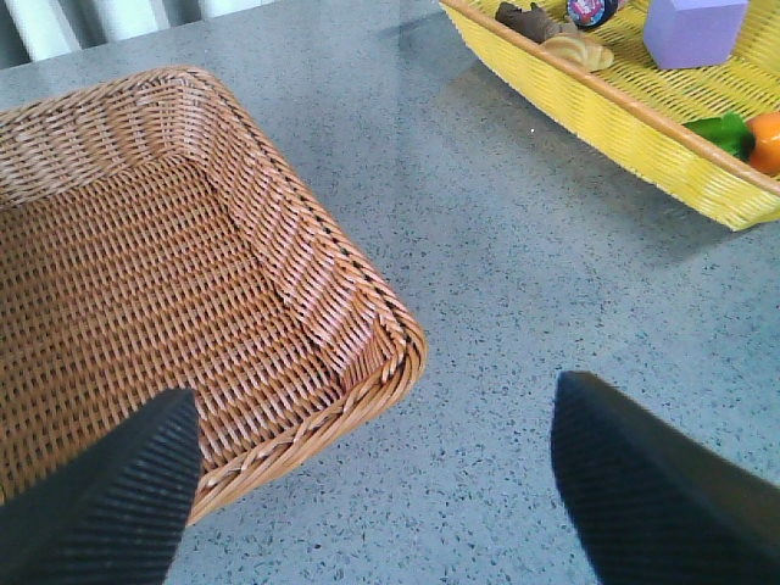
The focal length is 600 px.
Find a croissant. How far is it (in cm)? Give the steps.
Position in the image: (575, 48)
Opposite edges: (554, 37), (610, 63)
Apparent size = sqrt((610 - 554)^2 + (63 - 37)^2) = 62 px
Actual size ≈ 5.6 cm
Distance from the camera = focal length * actual size / apparent size = 600 * 5.6 / 62 = 54.2 cm
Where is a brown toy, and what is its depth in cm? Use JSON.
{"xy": [531, 23], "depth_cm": 53.7}
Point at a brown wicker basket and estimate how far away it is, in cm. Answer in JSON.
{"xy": [172, 258], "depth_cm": 39.3}
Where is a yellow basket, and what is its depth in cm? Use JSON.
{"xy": [629, 109], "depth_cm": 40.3}
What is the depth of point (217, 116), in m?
0.432
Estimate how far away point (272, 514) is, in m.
0.294
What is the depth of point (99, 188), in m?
0.440
